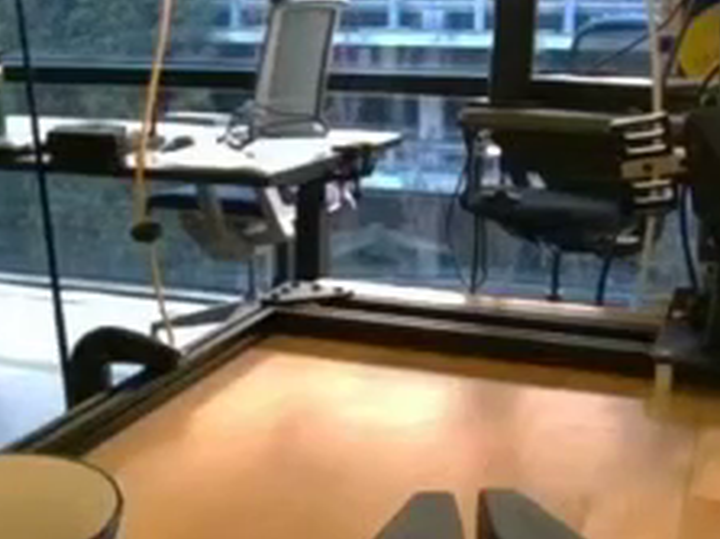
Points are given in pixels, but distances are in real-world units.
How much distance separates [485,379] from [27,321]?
3083 millimetres

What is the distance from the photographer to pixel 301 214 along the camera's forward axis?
2810 mm

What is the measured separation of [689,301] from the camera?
2.621 feet

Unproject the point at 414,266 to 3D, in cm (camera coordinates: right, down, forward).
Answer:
(17.0, -0.5, 328.5)

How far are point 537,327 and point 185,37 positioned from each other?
9.123ft

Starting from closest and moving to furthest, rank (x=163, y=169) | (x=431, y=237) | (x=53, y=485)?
(x=53, y=485), (x=163, y=169), (x=431, y=237)

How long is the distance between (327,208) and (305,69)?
427mm

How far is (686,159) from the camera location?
586 mm

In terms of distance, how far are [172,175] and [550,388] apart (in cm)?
165.8

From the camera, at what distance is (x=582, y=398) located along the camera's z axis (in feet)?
2.34

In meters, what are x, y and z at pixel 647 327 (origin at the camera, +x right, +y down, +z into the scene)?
(0.223, 0.046, 0.811)

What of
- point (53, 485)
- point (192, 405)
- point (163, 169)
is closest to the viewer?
point (53, 485)

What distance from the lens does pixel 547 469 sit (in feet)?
1.95

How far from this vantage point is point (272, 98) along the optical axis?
298.9cm

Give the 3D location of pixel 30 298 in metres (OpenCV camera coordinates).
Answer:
(-1.147, 0.105, 3.646)

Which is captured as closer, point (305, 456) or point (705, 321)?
point (305, 456)

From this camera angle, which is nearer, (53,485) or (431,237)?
(53,485)

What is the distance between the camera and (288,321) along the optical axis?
33.78 inches

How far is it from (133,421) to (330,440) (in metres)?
0.13

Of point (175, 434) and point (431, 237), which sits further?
point (431, 237)

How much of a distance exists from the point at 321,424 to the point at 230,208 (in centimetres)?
253.2

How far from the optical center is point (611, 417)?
2.228 ft

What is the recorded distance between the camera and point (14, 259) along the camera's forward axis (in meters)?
3.75
